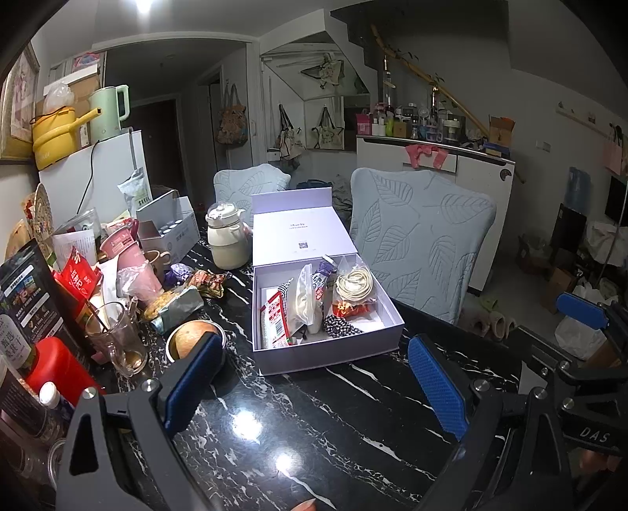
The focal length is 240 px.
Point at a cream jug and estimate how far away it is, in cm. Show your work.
Pixel: (228, 240)
Endpoints: (224, 202), (231, 270)
Size in the image = √((231 − 224)² + (270 − 202)²) = 68 px
Actual size ≈ 16.4 cm
Distance from the camera = focal length × actual size / size in the image = 240 × 16.4 / 68 = 57.9 cm
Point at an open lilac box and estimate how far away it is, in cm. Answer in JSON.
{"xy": [330, 356], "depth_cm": 32.9}
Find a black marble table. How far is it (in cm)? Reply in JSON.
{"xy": [353, 425], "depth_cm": 25.5}
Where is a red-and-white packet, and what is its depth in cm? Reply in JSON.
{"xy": [275, 318], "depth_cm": 38.4}
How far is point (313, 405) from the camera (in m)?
0.284
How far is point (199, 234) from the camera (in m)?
0.750
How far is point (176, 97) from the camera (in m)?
2.583
